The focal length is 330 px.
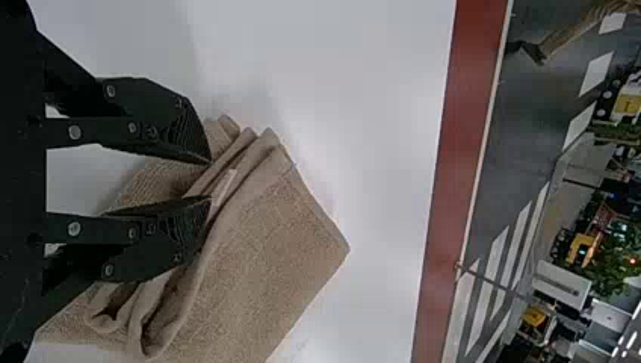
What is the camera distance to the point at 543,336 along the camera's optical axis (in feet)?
24.947

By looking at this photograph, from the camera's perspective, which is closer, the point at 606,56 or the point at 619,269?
the point at 606,56

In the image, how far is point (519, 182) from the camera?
14.019 ft

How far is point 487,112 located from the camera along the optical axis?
276.6 cm

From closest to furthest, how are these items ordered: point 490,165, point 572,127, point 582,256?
point 490,165
point 572,127
point 582,256

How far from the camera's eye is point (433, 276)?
3031mm

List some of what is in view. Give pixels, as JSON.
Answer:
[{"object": "pale strip", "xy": [222, 189]}]

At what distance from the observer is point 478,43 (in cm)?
225.9

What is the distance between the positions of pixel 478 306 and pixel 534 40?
360.1 cm

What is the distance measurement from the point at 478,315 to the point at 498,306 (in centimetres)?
127.5

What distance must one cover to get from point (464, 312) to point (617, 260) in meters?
7.142

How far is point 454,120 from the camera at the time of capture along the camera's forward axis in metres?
2.359

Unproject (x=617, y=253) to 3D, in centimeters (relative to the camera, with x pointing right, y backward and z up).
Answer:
(782.3, -854.5, -192.9)

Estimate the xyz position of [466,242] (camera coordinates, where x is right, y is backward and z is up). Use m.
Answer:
(1.531, -3.428, -0.658)

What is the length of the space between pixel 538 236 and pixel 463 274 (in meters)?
3.957

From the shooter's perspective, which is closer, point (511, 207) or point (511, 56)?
point (511, 56)

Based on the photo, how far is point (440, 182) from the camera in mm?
2517

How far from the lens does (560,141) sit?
5373 mm
